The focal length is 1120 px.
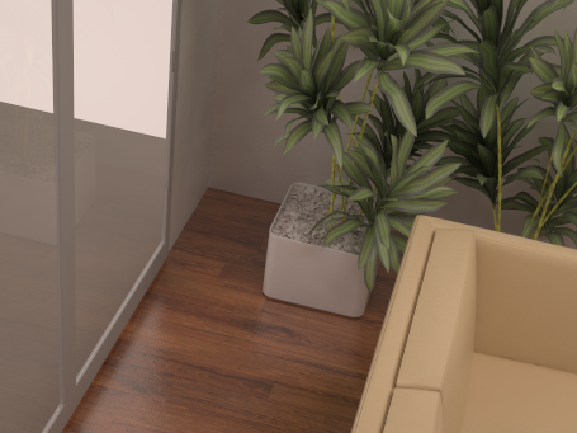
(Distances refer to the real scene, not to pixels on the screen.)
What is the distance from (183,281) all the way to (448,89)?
1350 mm

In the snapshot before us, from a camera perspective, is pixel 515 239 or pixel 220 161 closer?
pixel 515 239

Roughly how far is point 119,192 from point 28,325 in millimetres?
731

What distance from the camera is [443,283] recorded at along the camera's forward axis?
332cm

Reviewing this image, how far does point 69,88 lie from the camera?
10.3 ft

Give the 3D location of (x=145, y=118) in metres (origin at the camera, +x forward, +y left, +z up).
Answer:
(3.93, 0.50, 0.34)

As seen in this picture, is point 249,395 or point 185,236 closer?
point 249,395

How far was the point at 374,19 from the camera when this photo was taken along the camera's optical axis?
172 inches

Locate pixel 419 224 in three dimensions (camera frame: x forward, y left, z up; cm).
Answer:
(363, -42, -3)

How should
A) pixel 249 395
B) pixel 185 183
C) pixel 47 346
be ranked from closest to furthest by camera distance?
pixel 47 346, pixel 249 395, pixel 185 183

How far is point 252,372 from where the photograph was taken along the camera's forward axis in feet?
13.6

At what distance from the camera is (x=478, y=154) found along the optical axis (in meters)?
4.30

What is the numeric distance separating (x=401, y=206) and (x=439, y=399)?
134cm

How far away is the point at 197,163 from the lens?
4854mm

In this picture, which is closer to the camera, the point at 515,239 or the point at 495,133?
the point at 515,239

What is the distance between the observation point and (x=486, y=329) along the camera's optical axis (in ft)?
12.2

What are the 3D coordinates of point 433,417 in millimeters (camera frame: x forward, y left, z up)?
(2826, -368, -510)

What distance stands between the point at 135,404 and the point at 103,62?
125cm

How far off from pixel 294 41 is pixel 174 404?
134 cm

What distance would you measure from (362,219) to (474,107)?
660 mm

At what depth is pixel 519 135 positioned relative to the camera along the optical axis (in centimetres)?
433

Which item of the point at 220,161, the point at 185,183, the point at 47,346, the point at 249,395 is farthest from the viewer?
the point at 220,161

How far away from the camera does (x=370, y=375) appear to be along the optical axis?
9.85 ft
